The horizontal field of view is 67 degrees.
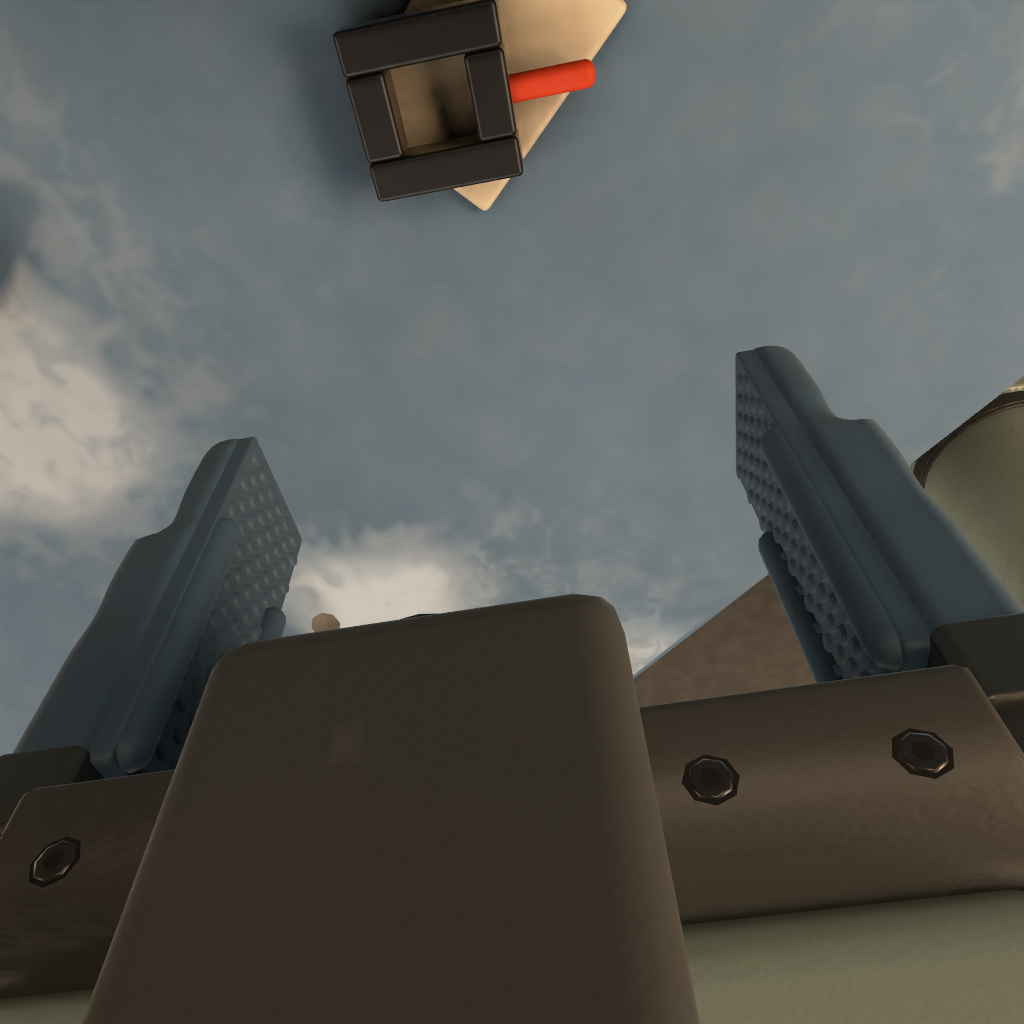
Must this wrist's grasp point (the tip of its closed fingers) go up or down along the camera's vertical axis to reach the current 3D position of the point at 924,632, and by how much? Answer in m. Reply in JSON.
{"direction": "down", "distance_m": 0.026}

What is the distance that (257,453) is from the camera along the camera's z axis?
0.496 ft

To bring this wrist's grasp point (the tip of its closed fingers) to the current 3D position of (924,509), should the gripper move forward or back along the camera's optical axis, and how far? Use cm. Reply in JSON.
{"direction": "back", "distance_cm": 5.6}

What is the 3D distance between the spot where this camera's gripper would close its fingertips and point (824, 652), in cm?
7.3

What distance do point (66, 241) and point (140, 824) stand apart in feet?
1.834

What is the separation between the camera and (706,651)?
1.805 metres

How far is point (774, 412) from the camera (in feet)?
0.415

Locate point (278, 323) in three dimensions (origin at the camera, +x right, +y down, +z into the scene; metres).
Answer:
(-0.168, -0.136, 0.553)

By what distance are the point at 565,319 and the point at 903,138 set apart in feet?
0.774

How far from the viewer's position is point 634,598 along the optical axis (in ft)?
2.366

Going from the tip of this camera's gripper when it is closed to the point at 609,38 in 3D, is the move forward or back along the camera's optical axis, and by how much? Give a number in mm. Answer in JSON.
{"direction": "forward", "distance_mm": 284}

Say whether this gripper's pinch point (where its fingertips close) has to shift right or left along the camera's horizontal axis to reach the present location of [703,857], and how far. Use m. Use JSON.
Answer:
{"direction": "right", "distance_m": 0.017}

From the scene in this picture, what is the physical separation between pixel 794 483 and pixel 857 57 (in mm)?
453

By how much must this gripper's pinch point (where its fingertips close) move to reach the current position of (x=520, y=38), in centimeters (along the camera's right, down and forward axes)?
(0.7, -25.7, 27.8)

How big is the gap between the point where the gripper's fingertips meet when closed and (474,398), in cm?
43.9

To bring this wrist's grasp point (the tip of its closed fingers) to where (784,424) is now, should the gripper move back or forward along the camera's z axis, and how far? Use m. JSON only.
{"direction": "back", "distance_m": 0.034}

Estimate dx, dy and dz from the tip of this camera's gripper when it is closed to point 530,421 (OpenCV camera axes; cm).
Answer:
(1.7, -5.9, 44.4)

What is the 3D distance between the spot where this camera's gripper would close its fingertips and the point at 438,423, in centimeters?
45.3

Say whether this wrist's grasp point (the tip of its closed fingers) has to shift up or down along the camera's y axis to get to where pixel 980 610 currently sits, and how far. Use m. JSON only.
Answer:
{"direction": "down", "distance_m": 0.023}

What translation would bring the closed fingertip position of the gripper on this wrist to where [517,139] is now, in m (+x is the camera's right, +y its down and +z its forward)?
(0.005, -0.204, 0.286)
